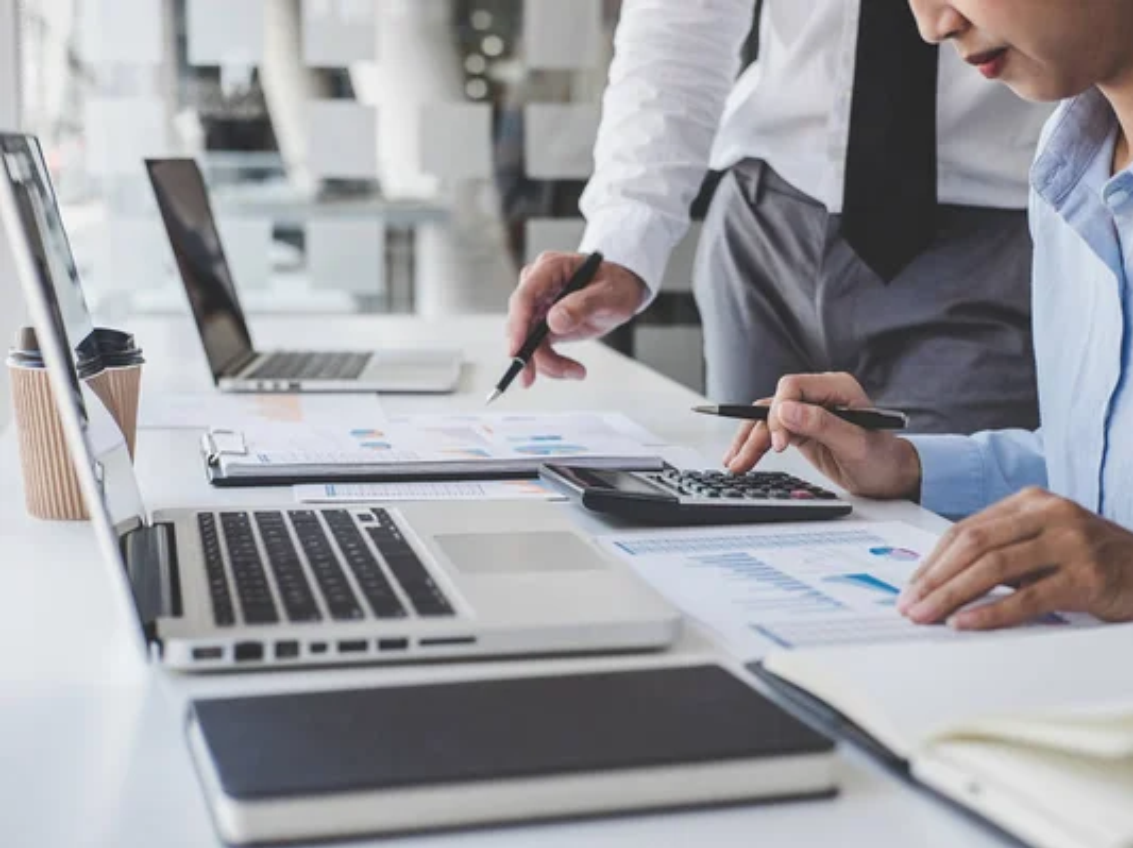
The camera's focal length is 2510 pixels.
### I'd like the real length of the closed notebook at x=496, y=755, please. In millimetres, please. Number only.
216

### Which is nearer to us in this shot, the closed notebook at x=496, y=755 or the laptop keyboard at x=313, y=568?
closed notebook

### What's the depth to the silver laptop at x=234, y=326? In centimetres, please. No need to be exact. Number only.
176

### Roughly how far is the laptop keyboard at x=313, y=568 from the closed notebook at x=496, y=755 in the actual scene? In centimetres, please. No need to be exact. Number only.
21

